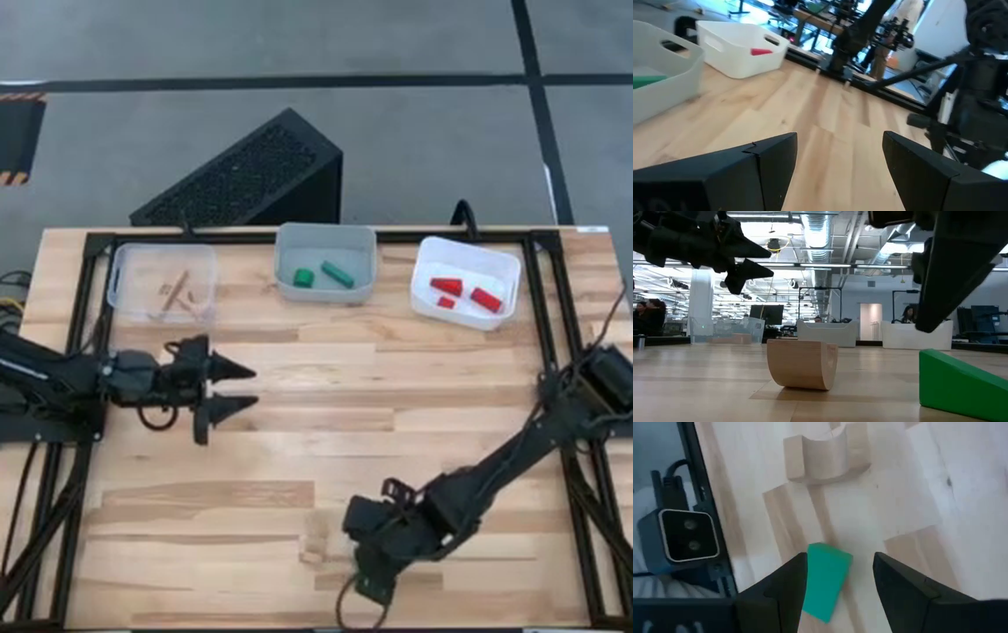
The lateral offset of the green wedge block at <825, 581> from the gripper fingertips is 9 mm to the left.
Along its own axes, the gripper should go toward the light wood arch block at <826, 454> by 8 mm to the left and 58 mm up.
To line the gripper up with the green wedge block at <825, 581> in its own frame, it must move 27 mm down.
